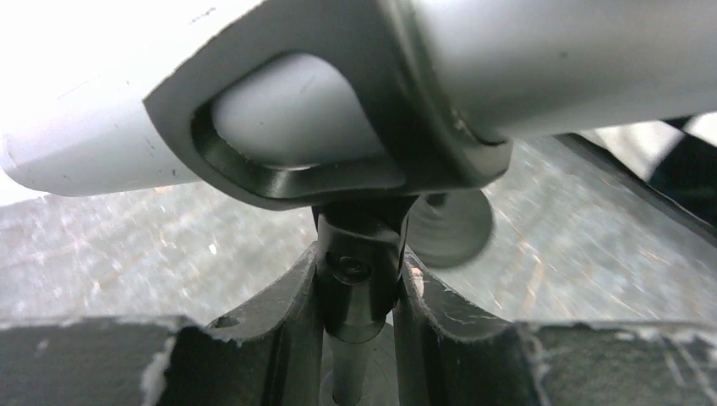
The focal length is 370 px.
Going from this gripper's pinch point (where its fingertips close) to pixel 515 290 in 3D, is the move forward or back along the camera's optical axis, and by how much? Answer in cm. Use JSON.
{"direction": "forward", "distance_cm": 14.3}

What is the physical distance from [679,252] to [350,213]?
0.382 m

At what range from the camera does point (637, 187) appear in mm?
382

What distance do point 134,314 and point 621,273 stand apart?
0.387m

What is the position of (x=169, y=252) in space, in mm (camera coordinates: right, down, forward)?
(-155, 39, 289)

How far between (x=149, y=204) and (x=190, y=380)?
332 millimetres

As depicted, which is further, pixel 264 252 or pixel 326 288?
pixel 264 252

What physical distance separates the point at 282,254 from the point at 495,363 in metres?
0.271

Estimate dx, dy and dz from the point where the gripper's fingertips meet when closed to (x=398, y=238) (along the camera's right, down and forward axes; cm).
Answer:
(1.0, -1.0, -5.9)

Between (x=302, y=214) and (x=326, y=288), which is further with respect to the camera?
(x=302, y=214)

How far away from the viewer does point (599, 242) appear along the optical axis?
0.332m

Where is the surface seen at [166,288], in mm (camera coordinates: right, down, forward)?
(-147, 62, 270)

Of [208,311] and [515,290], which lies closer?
[208,311]

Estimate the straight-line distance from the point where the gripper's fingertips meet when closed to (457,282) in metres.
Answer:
0.169

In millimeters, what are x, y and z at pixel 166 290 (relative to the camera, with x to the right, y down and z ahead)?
(-146, 64, 269)

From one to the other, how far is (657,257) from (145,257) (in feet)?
1.433

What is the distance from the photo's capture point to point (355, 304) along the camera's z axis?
0.352ft

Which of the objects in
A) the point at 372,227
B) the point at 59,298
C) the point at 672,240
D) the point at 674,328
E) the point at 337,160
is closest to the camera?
the point at 674,328

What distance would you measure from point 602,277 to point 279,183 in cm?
32.7

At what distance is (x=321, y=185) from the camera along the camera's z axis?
6.9 centimetres

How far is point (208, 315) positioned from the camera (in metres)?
0.259

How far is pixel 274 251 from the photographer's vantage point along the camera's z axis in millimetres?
298

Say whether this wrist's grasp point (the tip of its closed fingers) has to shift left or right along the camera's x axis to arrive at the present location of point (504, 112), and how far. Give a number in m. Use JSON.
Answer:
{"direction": "right", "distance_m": 0.021}

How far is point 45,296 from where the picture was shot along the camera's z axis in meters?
0.258

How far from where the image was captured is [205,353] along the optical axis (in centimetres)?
3.8

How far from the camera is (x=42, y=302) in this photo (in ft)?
0.839

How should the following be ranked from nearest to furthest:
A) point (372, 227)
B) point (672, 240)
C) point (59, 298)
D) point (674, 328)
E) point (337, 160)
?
point (674, 328)
point (337, 160)
point (372, 227)
point (59, 298)
point (672, 240)
